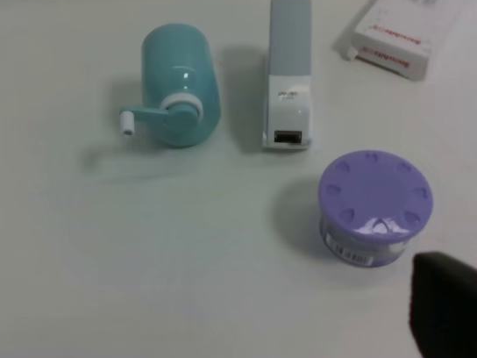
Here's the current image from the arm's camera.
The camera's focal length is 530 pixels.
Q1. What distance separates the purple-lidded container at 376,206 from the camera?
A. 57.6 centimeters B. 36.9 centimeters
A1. B

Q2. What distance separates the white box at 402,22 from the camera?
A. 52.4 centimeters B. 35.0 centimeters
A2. A

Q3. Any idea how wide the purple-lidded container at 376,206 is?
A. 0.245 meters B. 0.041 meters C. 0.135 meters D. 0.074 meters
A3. D

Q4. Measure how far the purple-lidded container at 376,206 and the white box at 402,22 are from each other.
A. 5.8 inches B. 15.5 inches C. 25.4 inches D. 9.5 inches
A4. D

